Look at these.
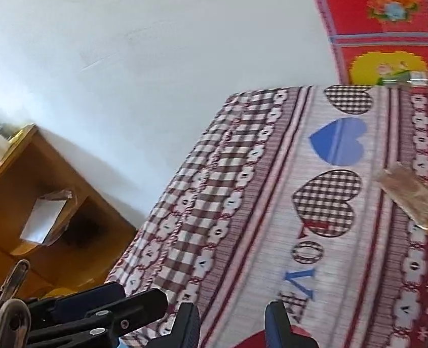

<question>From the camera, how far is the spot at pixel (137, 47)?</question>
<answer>About 0.540 metres.</answer>
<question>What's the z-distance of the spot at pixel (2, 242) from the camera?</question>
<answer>1.208 metres.</answer>
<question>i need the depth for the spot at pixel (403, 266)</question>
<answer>Maybe 0.218 metres.</answer>
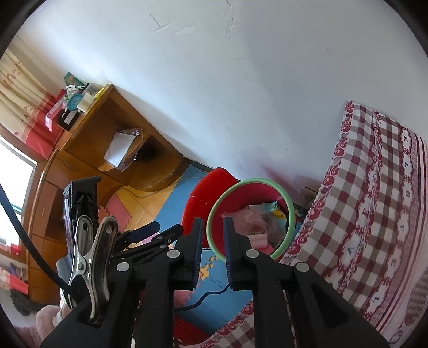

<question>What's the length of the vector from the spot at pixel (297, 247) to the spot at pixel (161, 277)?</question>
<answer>Best guess: 0.123 metres.</answer>
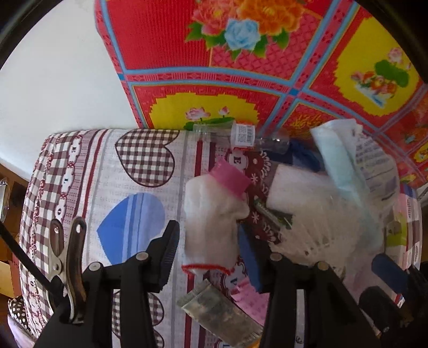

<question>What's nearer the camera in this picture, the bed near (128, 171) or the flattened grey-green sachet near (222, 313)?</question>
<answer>The closer one is the flattened grey-green sachet.</answer>
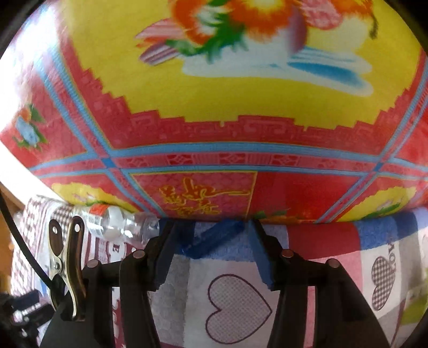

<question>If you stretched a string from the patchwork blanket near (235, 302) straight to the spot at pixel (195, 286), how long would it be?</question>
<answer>roughly 0.034 metres</answer>
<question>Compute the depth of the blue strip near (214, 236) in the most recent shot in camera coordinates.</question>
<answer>0.122 metres, roughly.</answer>
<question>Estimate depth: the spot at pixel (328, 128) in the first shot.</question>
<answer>Estimated at 0.372 metres.</answer>
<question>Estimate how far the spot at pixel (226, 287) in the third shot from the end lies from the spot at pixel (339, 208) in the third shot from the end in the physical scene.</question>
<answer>Just about 0.885 metres.</answer>
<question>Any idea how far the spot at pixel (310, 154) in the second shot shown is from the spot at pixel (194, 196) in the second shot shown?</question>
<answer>~0.360 metres</answer>
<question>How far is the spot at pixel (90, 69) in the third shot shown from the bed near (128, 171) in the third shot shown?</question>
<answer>About 0.110 metres apart.</answer>
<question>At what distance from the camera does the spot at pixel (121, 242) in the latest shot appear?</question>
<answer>It's roughly 0.124 metres from the lens.</answer>
